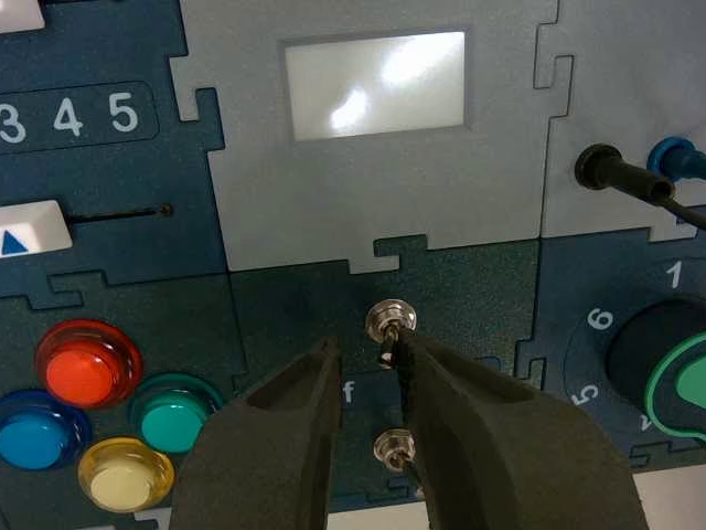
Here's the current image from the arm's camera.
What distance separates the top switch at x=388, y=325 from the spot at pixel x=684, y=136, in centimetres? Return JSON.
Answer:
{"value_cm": 10.8}
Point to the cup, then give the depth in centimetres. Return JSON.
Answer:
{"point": null, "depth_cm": null}
